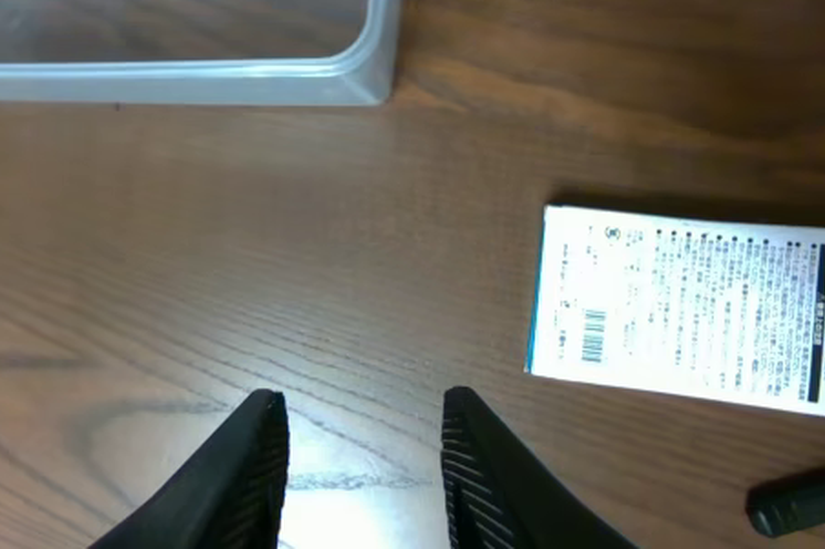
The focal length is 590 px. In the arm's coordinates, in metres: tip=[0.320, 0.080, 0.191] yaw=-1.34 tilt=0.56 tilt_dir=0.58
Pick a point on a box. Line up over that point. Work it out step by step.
Box: at (738, 312)
Spot straight below the gripper: (442, 328)
Error right in the image ≈ 0.125 m
Error up in the image ≈ 0.012 m
Image right, in the arm's axes = (cos(yaw), sin(yaw)) = (cos(-1.34), sin(-1.34)) = (0.229, -0.973)
Image up, in the arm's axes = (-sin(yaw), cos(yaw)) = (0.973, 0.229)
Move = error right · image right + error up · image up = 0.125 · (0.229, -0.973) + 0.012 · (0.973, 0.229) = (0.040, -0.119) m
Target = tip + move = (0.320, 0.080) + (0.040, -0.119) = (0.360, -0.039) m
Distance to move = √(0.040² + (-0.119)²) = 0.126 m
Lined up already (within 0.02 m)? 0.126 ≥ 0.02, so no
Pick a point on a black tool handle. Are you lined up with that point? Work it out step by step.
Black tool handle: at (800, 502)
Spot straight below the gripper: (442, 328)
Error right in the image ≈ 0.150 m
Error up in the image ≈ -0.067 m
Image right, in the arm's axes = (cos(yaw), sin(yaw)) = (cos(-1.34), sin(-1.34)) = (0.229, -0.973)
Image up, in the arm's axes = (-sin(yaw), cos(yaw)) = (0.973, 0.229)
Move = error right · image right + error up · image up = 0.150 · (0.229, -0.973) + (-0.067) · (0.973, 0.229) = (-0.031, -0.161) m
Target = tip + move = (0.320, 0.080) + (-0.031, -0.161) = (0.289, -0.081) m
Distance to move = √((-0.031)² + (-0.161)²) = 0.164 m
Lined up (within 0.02 m)? 0.164 ≥ 0.02, so no
